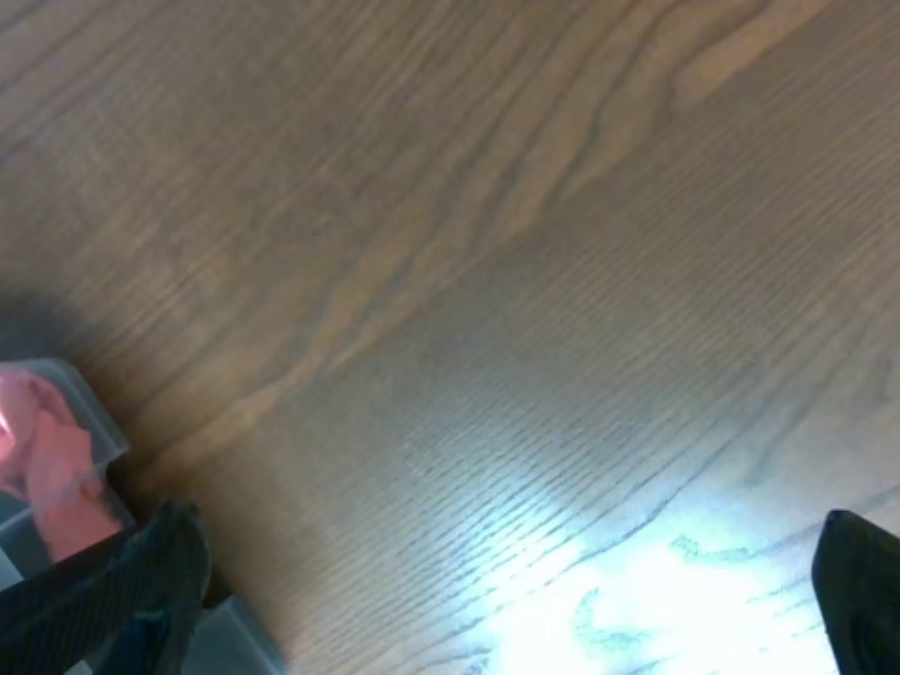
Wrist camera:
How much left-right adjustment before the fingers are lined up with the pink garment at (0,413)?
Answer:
Left 24.0 centimeters.
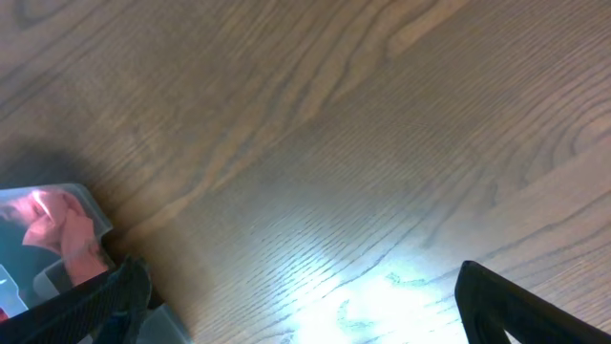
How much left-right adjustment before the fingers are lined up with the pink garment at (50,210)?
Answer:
Left 23.8 centimeters.
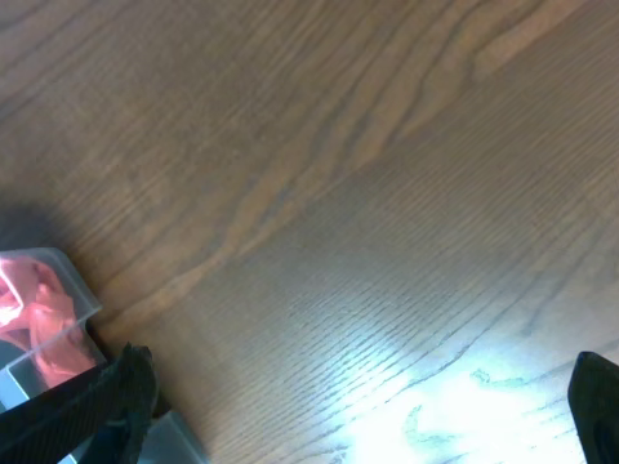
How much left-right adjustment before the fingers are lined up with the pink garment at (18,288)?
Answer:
Left 23.8 centimeters.
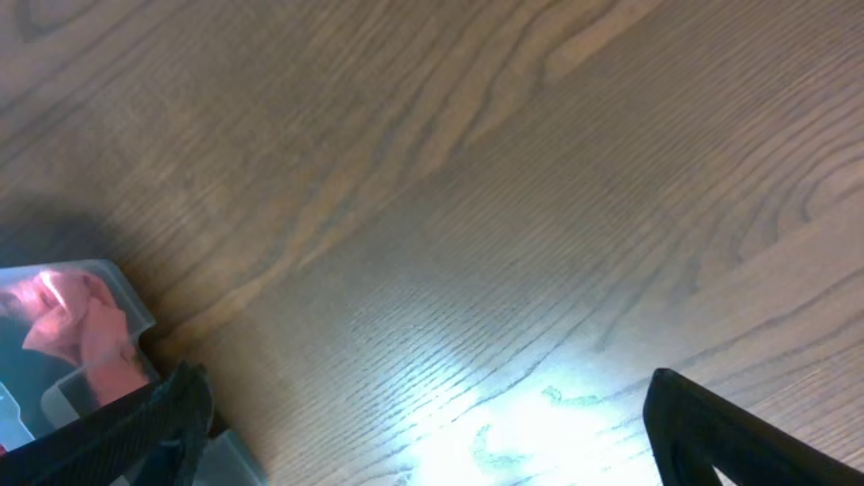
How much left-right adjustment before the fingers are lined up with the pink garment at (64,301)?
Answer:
Left 23.9 centimeters.
